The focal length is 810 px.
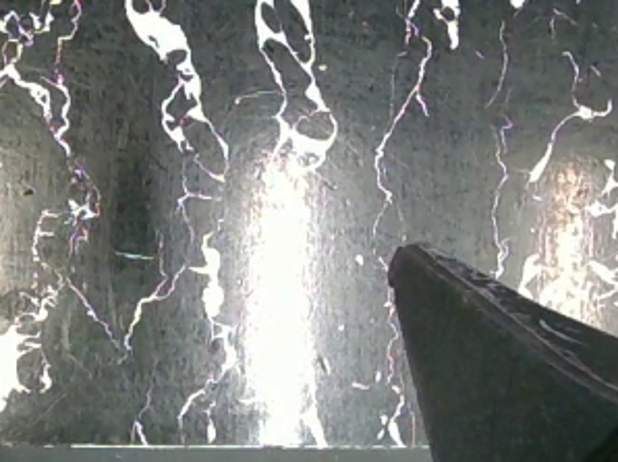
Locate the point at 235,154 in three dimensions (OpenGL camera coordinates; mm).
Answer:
(-32, 33, -341)

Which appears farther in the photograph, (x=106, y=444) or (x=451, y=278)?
(x=106, y=444)

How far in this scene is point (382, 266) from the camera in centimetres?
35.9

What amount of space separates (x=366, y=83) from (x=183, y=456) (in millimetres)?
178

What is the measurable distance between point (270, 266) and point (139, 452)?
97mm

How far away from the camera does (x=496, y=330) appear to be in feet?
0.373

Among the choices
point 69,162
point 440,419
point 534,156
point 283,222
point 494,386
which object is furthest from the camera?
point 534,156

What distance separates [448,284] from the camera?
0.432 ft

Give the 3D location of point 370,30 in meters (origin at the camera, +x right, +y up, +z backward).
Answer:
(0.026, 0.087, -0.349)

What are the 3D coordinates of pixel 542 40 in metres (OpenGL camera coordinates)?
(0.101, 0.084, -0.367)

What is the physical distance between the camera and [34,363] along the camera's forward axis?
329 mm

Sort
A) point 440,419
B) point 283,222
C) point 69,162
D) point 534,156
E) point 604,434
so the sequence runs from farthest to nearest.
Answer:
point 534,156 → point 283,222 → point 69,162 → point 440,419 → point 604,434

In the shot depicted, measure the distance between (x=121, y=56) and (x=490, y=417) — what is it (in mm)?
253

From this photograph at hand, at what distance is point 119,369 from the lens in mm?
338

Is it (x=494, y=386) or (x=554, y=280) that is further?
(x=554, y=280)

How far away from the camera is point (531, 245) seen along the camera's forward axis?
37.4 cm

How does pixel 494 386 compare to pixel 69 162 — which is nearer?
pixel 494 386

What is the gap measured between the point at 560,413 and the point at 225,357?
260 mm

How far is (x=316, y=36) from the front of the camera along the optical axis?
1.130 feet

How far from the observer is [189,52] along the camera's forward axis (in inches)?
13.10

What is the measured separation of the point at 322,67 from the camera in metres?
0.346

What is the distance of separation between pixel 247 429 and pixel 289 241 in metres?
0.082

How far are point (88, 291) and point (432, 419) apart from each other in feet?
0.733
